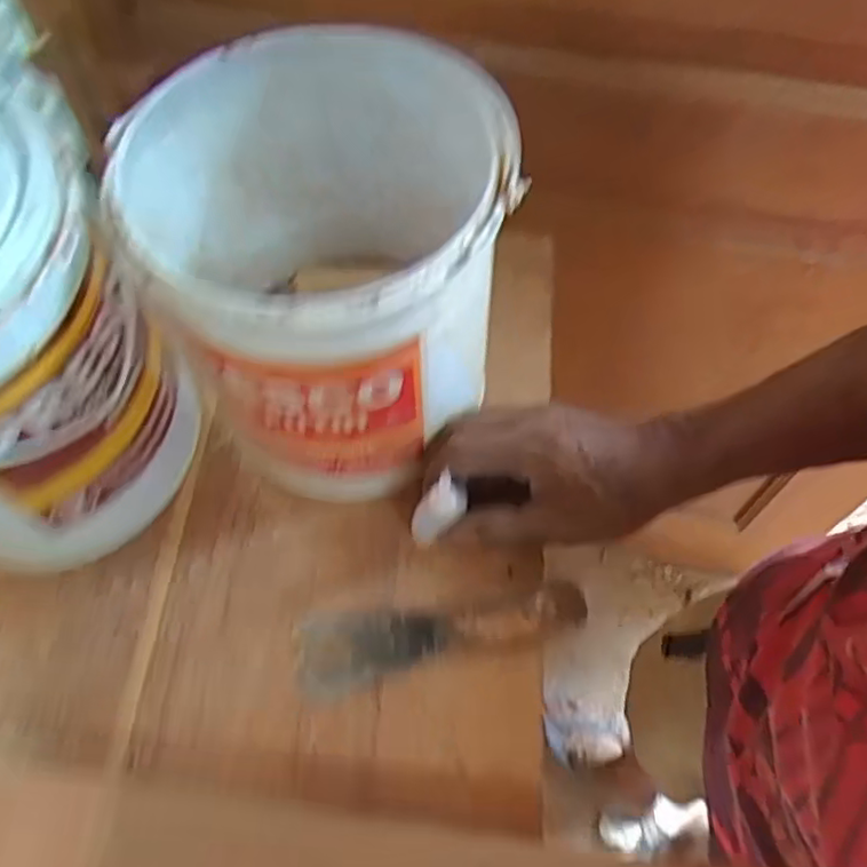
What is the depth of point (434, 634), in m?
0.392
